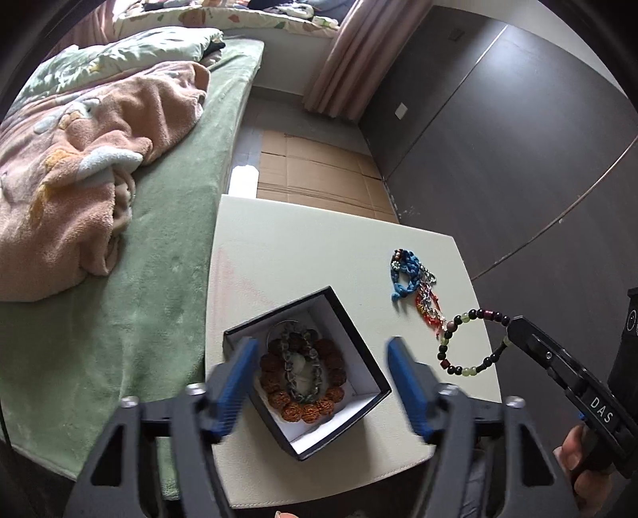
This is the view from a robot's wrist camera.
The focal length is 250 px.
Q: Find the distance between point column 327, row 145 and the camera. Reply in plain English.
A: Somewhere near 1.274 meters.
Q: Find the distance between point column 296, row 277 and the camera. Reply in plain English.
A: Somewhere near 0.281 meters.
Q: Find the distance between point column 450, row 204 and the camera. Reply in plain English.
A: Somewhere near 0.843 meters.
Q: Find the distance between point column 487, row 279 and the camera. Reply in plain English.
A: Somewhere near 0.683 meters.
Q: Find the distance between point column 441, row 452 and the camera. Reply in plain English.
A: Somewhere near 0.047 meters.
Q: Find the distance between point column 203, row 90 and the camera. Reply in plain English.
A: Somewhere near 0.392 meters.
